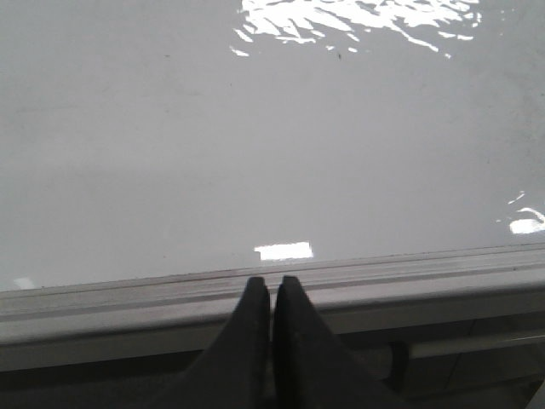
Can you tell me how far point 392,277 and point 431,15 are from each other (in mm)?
124

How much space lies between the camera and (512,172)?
0.198 metres

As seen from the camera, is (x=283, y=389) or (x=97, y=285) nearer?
(x=283, y=389)

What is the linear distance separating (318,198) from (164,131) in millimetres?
73

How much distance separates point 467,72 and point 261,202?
11.6cm

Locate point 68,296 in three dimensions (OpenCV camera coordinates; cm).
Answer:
(-8.0, 4.3, 16.5)

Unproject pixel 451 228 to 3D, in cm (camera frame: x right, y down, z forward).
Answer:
(8.1, 1.9, 19.2)

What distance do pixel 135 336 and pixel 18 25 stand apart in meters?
0.139

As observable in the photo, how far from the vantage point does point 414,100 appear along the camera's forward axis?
0.196 meters

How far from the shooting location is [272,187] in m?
0.185

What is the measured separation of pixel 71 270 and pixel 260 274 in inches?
3.02

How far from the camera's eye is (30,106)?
0.178 m

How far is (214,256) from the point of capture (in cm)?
17.9

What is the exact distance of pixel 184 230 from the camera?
0.179m

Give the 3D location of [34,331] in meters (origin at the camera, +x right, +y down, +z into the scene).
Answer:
(-0.087, 0.052, 0.154)

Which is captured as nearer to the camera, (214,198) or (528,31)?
(214,198)

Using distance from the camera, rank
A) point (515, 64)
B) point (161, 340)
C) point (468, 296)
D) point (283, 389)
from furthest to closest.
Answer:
point (515, 64), point (468, 296), point (161, 340), point (283, 389)

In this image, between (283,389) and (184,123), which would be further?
(184,123)

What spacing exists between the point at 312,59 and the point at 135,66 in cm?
7.9

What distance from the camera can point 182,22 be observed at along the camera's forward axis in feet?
0.618

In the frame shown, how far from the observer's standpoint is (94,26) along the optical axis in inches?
7.25

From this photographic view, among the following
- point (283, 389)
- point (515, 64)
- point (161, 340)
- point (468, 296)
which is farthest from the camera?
point (515, 64)

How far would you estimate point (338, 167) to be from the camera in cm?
18.9
